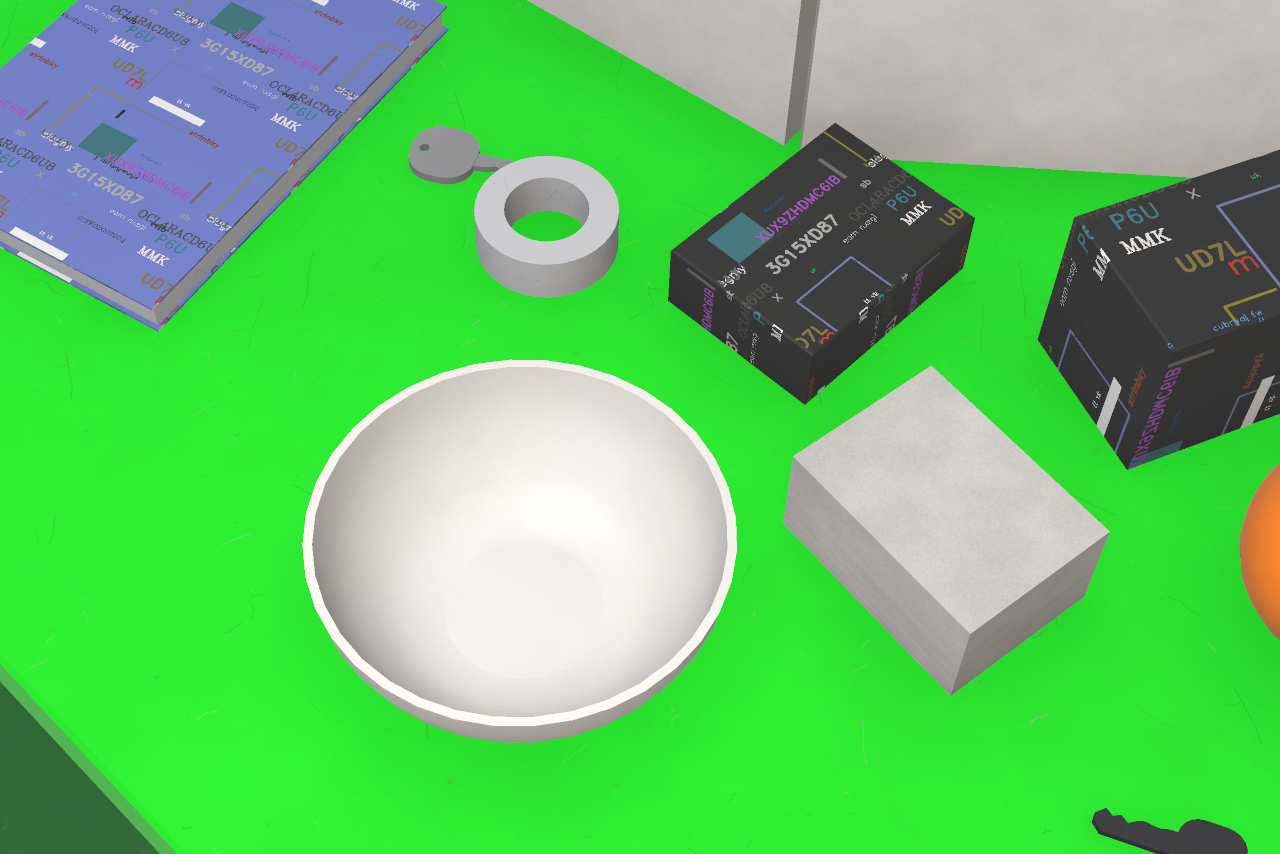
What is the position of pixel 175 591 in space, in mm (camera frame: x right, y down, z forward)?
(-156, 55, 673)

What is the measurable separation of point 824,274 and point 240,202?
223 mm

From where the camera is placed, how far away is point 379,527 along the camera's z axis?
2.186 feet

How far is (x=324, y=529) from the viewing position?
25.20 inches

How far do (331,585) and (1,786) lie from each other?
1.088m

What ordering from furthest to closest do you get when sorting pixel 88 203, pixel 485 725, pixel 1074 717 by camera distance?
pixel 88 203
pixel 1074 717
pixel 485 725

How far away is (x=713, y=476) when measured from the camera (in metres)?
0.643

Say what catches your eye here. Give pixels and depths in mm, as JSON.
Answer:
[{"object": "box", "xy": [819, 261], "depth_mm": 725}, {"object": "key", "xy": [449, 156], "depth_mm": 786}]

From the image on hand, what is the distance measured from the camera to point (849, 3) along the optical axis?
0.727m

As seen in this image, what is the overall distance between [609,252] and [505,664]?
17.6 cm

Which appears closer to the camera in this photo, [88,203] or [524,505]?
[524,505]

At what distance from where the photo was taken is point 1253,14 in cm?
72.0

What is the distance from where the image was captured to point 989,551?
0.641 metres

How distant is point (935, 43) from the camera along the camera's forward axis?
0.740 meters

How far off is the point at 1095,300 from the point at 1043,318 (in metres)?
0.058

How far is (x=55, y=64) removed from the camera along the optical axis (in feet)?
2.615

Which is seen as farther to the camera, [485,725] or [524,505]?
[524,505]

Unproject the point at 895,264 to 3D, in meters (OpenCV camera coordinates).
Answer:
(0.093, -0.059, 0.725)
